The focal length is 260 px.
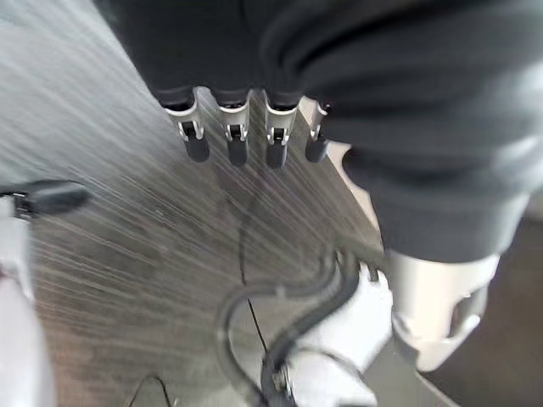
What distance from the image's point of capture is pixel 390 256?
0.083 meters

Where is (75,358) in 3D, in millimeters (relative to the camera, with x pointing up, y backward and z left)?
(-367, -706, 534)

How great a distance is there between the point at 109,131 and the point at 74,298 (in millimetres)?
412

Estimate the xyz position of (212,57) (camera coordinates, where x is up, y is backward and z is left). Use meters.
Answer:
(0.043, -0.070, 0.017)

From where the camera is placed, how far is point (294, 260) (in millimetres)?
1050

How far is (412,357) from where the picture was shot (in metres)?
0.112

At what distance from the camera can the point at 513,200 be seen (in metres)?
0.053

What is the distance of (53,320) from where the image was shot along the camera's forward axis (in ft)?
2.103

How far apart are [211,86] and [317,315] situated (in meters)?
0.496

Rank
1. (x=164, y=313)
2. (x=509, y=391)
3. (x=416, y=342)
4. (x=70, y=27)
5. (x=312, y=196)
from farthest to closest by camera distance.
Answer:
(x=312, y=196) → (x=164, y=313) → (x=70, y=27) → (x=509, y=391) → (x=416, y=342)

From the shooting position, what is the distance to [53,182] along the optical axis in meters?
0.549

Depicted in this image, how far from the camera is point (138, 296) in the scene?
29.17 inches

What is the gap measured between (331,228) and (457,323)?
1.033 meters

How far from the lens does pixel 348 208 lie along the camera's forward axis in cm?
112.3

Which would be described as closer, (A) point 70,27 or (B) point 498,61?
(B) point 498,61

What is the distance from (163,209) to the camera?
69.3 centimetres

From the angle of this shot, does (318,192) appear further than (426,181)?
Yes

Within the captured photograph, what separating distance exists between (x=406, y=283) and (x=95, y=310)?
0.820 meters

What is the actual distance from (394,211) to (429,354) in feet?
0.232

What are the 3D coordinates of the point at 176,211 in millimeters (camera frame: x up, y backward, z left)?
(22, -713, 271)

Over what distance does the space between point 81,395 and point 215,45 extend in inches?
40.57

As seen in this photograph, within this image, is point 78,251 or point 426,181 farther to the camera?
point 78,251

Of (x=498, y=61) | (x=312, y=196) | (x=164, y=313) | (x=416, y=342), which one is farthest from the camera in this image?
(x=312, y=196)
